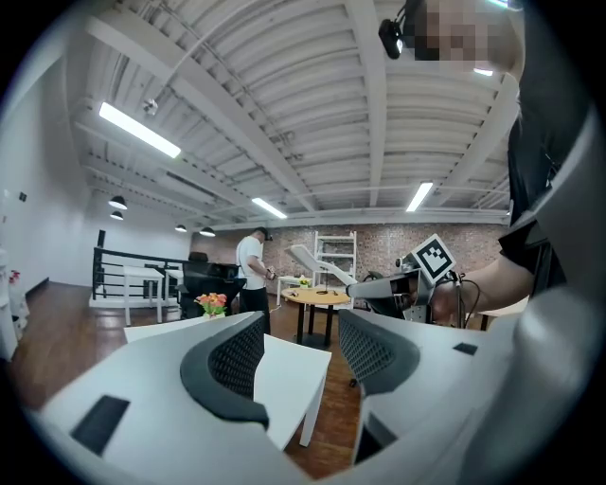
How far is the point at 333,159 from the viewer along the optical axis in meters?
2.325

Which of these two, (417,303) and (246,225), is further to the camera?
(246,225)

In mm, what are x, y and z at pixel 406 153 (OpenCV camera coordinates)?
(1734, -1469, 1862)

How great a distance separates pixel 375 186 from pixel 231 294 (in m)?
2.958

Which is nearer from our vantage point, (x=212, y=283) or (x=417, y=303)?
(x=417, y=303)

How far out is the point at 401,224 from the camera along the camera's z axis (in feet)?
11.593

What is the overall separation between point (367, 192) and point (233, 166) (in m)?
3.135

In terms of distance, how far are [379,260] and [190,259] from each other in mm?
4224

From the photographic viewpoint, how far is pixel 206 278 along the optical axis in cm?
113.1

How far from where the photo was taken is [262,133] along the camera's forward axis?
5.629 feet

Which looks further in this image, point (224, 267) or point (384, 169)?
point (384, 169)

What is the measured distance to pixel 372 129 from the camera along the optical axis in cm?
142.6

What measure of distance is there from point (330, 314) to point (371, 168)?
2.447 m

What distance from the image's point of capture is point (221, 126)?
4.053 feet

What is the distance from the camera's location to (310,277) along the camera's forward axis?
13.661ft

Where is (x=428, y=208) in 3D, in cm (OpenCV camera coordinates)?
(335.0, -87.3, 305.3)

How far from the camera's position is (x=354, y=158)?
7.324 feet

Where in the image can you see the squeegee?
(317,265)
